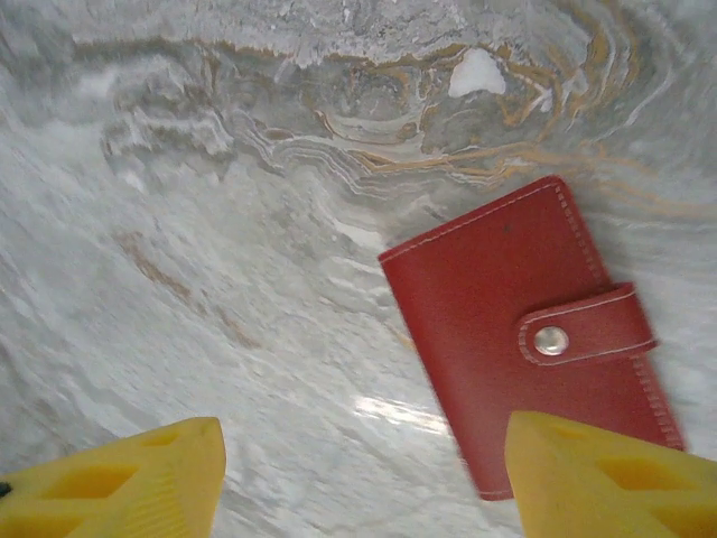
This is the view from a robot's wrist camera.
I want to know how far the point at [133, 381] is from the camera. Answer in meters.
Approx. 0.280 m

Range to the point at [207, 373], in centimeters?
Approx. 24.9 cm

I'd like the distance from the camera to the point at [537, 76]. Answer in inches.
Approx. 6.2 in

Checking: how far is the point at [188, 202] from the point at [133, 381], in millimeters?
Approx. 127 mm

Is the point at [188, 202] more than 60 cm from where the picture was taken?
No

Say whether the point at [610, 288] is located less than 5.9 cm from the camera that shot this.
No

